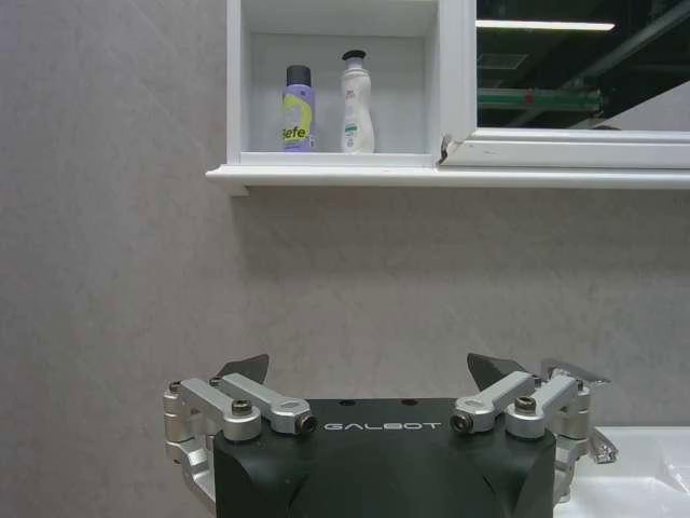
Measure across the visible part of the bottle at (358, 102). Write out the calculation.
True span ≈ 14.3 cm
Opposite edges: (358, 50), (358, 152)
Span in the image = 152 − 50 = 102 px
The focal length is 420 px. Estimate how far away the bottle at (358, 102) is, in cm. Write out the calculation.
Depth = focal length × true span / span in the image = 420 × 14.3 / 102 = 58.9 cm
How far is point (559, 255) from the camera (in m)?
0.667
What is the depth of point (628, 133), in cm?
55.8
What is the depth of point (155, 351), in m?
0.644
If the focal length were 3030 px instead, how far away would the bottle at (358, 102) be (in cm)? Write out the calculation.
Depth = focal length × true span / span in the image = 3030 × 14.3 / 102 = 424.8 cm
